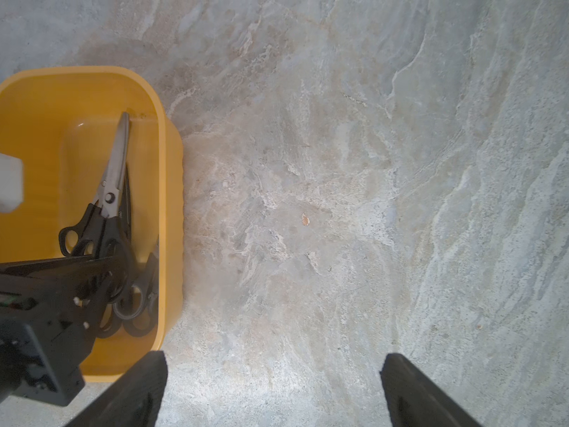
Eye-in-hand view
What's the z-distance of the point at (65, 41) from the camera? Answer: 273 millimeters.
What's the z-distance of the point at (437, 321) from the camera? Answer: 251 millimeters.
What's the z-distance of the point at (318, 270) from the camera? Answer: 255 millimeters.
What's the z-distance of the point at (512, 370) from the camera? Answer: 248 millimeters.
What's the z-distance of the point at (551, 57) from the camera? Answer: 262 millimeters.
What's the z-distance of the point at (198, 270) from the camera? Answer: 257 millimeters.
